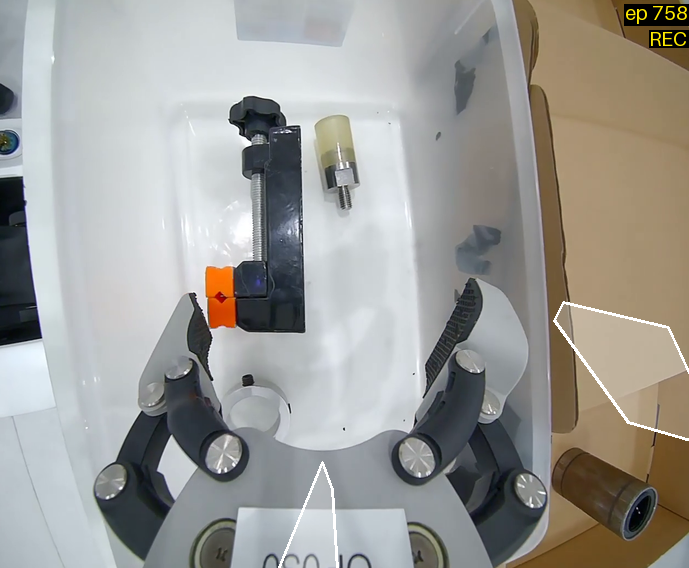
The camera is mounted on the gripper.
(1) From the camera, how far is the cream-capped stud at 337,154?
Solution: Approx. 7.2 inches
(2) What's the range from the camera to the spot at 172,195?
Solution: Approx. 6.8 inches
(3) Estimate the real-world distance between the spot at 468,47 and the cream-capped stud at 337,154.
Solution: Approx. 3.9 inches
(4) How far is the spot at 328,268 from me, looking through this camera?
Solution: Approx. 7.8 inches
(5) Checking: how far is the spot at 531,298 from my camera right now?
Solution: Approx. 5.2 inches
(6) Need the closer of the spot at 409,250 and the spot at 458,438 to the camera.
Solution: The spot at 458,438
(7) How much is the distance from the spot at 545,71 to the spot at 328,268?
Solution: Approx. 8.0 inches
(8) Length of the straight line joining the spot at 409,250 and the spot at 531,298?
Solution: Approx. 3.8 inches
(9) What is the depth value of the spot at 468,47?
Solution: Approx. 5.7 inches
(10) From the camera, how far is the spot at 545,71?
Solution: Approx. 6.7 inches
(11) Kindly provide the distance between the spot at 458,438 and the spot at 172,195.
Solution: Approx. 8.2 inches
